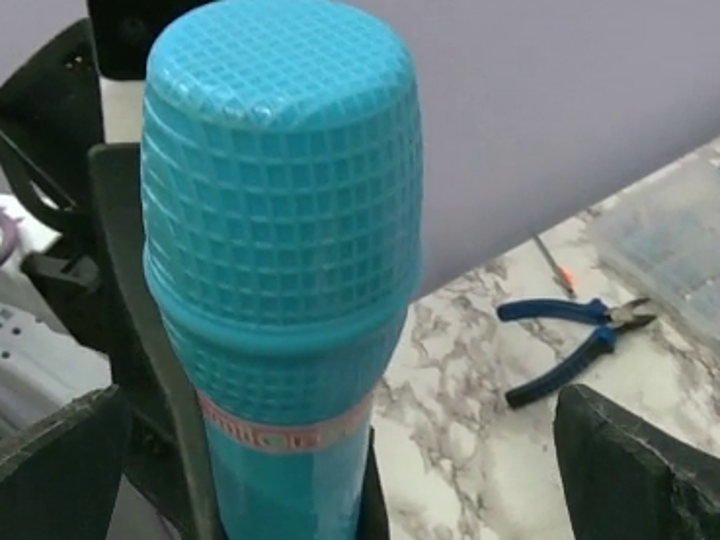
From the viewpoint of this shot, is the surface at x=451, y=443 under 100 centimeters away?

Yep

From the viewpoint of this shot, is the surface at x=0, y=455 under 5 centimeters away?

Nope

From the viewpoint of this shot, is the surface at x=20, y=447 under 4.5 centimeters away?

Nope

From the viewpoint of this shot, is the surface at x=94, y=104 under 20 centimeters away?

Nope

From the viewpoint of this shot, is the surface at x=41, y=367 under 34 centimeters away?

Nope

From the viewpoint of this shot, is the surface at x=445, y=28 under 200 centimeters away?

Yep

